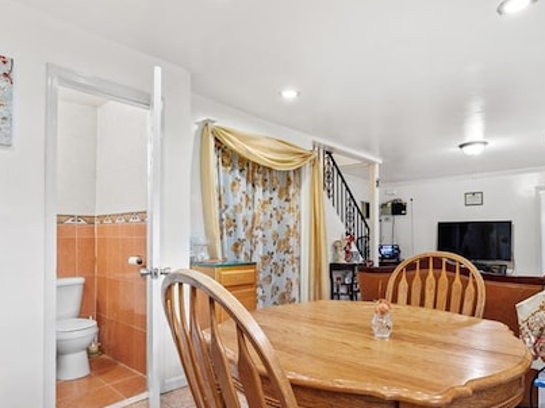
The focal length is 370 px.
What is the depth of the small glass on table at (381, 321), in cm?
129.9
